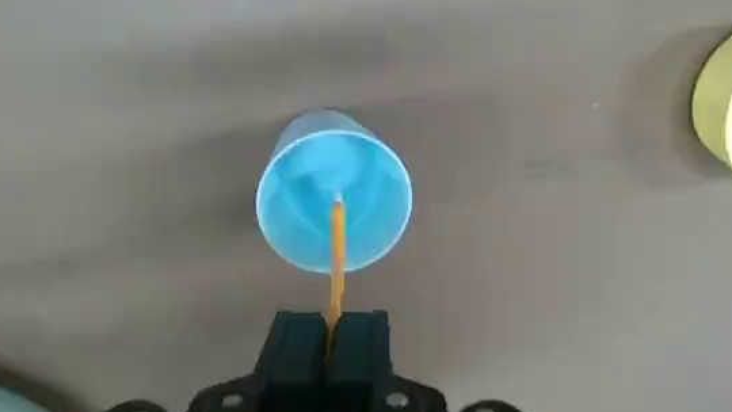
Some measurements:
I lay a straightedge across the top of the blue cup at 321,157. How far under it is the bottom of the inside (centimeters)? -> 7
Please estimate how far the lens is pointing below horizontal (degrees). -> 64
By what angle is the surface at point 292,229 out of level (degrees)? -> 84
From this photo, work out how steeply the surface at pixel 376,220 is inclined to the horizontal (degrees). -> 84
